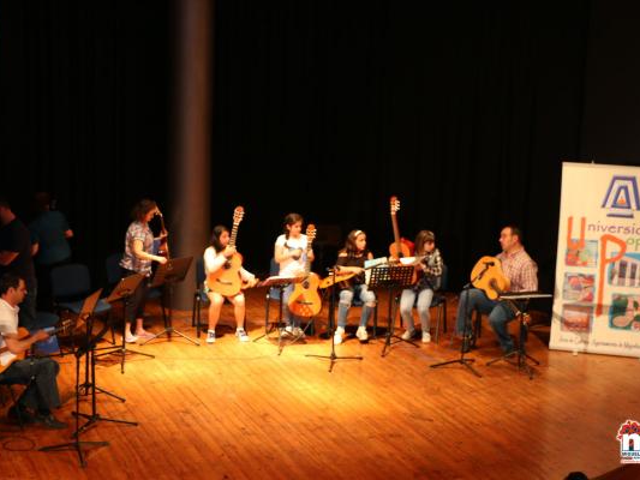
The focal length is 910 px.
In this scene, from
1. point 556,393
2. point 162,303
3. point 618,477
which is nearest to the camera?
point 618,477

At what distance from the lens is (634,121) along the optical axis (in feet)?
32.0

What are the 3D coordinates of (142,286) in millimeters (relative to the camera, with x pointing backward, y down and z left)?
(-8683, 444, 1706)

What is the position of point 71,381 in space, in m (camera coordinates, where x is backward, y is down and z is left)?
(-7.52, 1.17, 2.07)

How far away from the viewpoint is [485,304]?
28.4 feet

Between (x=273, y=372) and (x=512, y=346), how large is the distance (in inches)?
91.2

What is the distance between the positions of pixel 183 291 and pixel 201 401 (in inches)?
123

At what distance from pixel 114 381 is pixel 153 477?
199cm

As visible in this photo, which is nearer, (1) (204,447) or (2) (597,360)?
(1) (204,447)

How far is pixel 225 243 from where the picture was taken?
8.66 meters

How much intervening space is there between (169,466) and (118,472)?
331mm

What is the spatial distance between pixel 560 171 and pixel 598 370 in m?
3.03

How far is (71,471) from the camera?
5746 mm

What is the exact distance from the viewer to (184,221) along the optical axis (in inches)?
395

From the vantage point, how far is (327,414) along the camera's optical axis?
6.90 m

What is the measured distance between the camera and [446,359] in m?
8.45

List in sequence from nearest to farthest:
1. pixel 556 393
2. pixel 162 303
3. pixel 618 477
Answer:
pixel 618 477 → pixel 556 393 → pixel 162 303

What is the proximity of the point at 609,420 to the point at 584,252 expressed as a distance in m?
2.10

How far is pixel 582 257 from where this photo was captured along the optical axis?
8.67m

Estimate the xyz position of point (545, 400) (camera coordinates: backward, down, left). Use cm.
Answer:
(-742, 131, -185)

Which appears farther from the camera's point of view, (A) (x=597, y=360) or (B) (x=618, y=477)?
(A) (x=597, y=360)

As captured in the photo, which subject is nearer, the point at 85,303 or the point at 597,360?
the point at 85,303

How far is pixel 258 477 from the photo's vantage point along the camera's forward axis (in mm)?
5747
